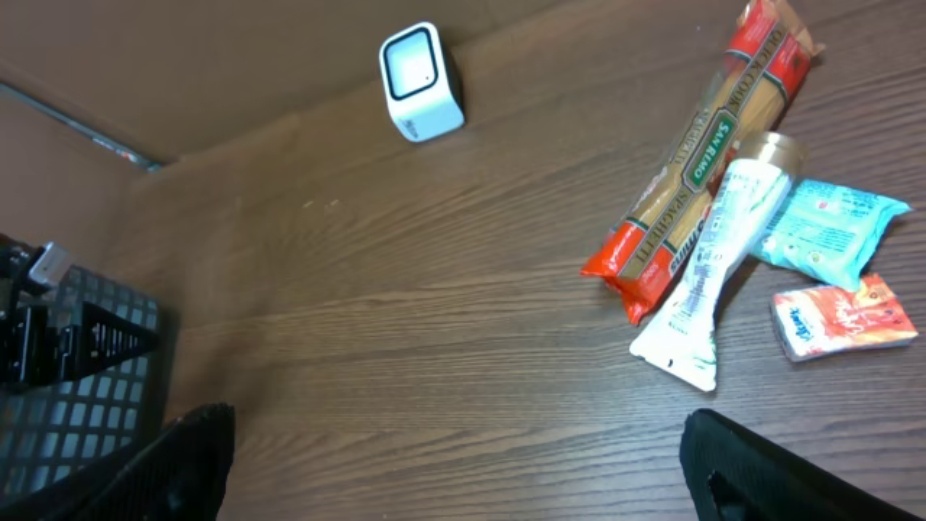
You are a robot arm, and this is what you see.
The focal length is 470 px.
Is the orange packet @ (x=834, y=320) lost if only the left half of the frame is kept?
[A] yes [B] no

[A]

If you stood opposite the camera facing the lens, which side is the teal packet @ (x=825, y=230) on, left or right?
[A] left [B] right

[A]

